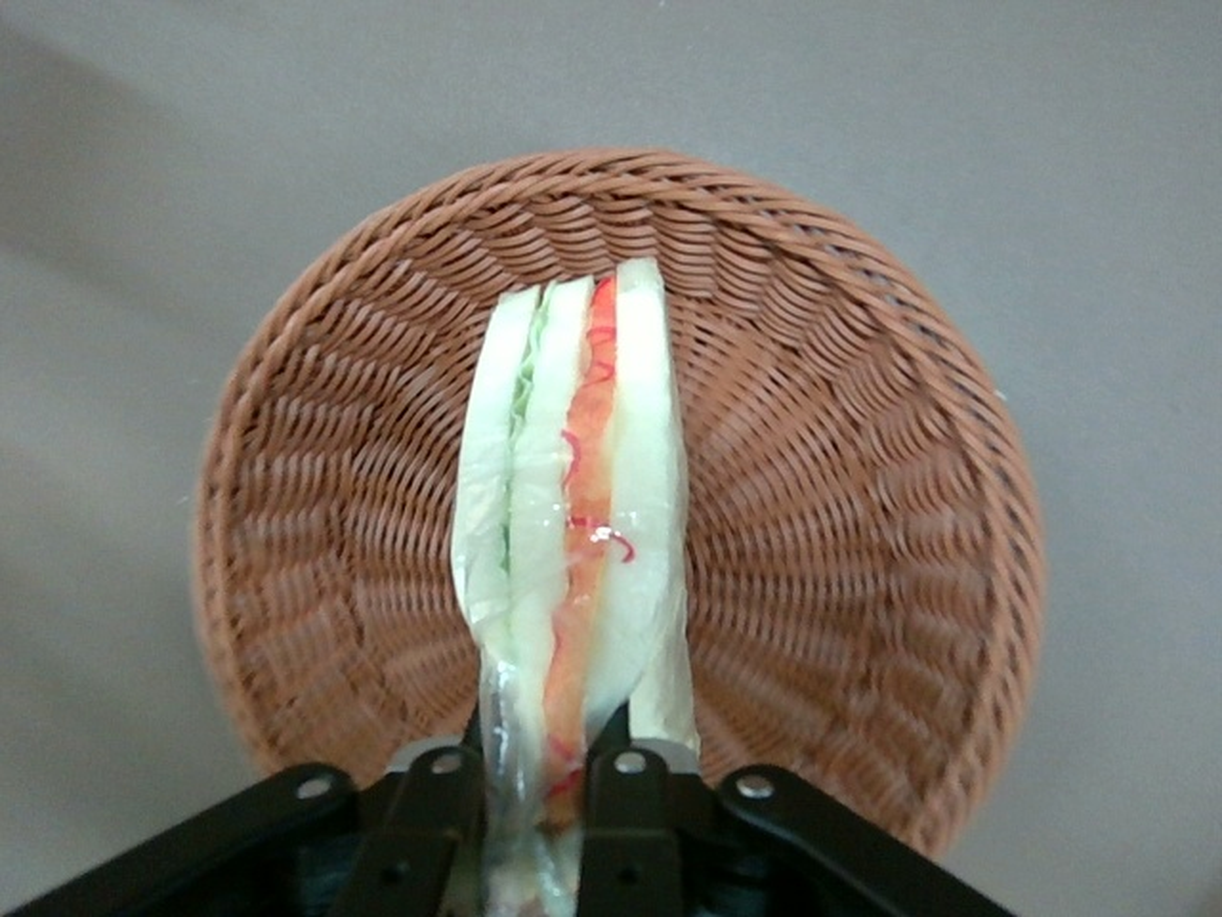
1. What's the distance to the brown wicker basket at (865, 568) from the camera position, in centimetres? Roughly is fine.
around 28 cm
